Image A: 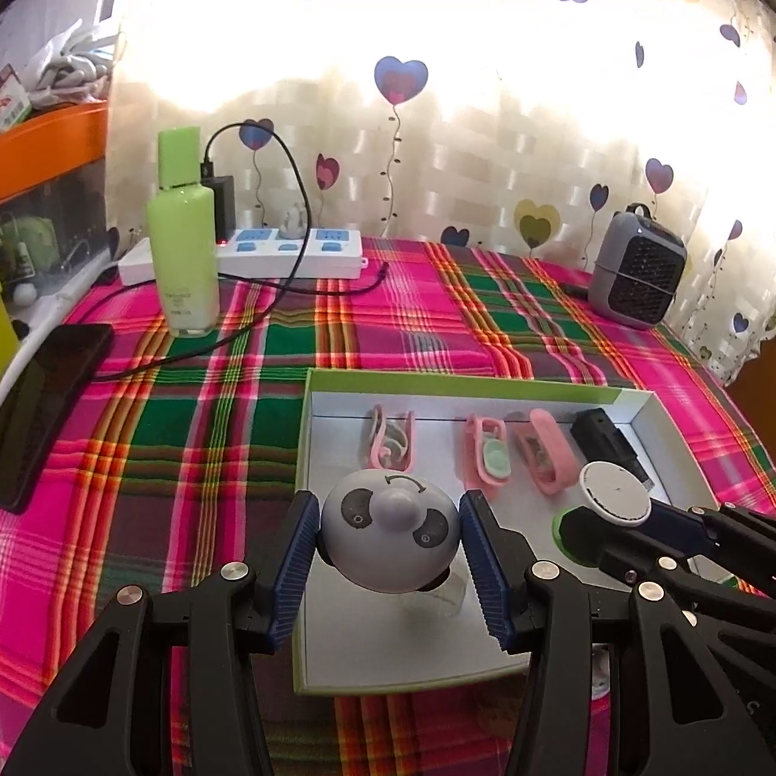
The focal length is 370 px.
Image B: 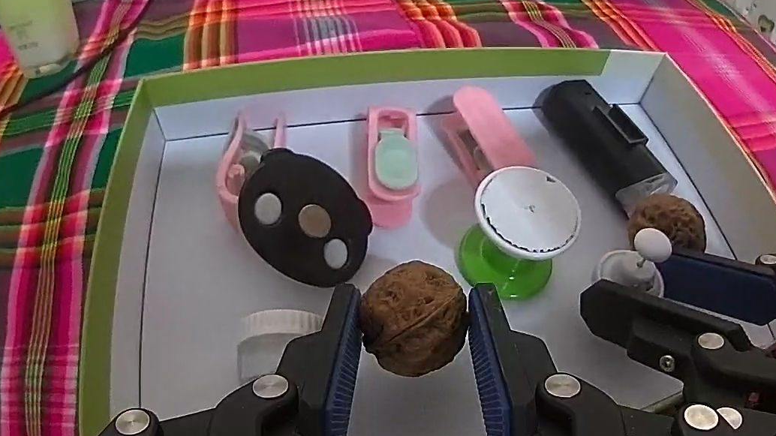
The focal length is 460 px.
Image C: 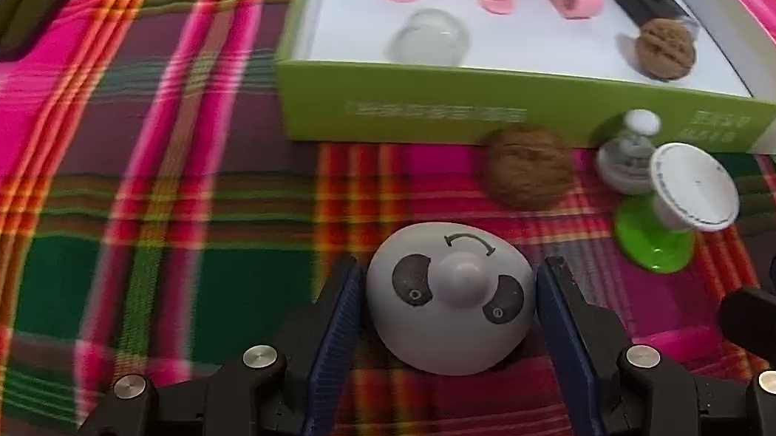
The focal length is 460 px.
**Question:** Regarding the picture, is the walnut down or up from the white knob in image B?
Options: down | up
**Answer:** down

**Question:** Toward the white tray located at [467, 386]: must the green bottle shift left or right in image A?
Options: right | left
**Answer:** right

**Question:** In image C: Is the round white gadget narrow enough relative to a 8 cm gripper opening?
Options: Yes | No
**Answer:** Yes

